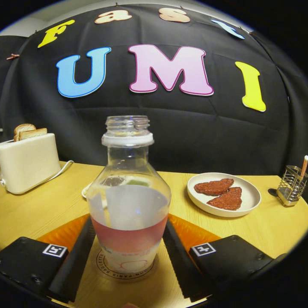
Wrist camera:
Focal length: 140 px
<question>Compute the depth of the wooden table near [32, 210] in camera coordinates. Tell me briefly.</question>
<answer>0.206 m.</answer>
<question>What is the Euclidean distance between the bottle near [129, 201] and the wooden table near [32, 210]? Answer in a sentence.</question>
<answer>It comes to 0.308 m.</answer>
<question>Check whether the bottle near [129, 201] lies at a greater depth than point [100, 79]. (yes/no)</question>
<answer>no</answer>
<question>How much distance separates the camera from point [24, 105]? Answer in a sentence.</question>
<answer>I'd say 0.569 m.</answer>
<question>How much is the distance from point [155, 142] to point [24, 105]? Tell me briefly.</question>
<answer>Roughly 0.902 m.</answer>
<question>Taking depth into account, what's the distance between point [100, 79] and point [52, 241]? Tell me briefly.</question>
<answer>Straight line: 0.674 m.</answer>
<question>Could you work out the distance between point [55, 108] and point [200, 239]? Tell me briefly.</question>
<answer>0.817 m</answer>
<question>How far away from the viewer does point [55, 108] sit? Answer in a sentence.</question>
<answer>It's roughly 0.571 m from the lens.</answer>
